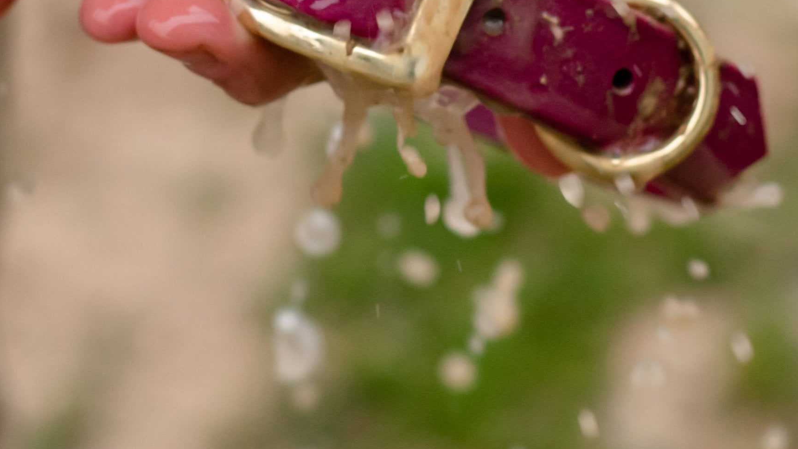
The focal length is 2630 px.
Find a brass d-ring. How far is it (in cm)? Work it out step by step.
Pixel: (690, 127)
Endpoints: (610, 182), (696, 20)
Size in the image = √((696 - 610)² + (182 - 20)²) = 183 px
Real size ≈ 3.4 cm
Depth = focal length × real size / size in the image = 2630 × 3.4 / 183 = 48.9 cm
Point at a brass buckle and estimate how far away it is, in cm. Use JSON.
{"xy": [304, 30], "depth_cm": 46.5}
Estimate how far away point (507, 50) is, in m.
0.470
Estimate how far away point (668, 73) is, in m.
0.487
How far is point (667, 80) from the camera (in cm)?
48.7
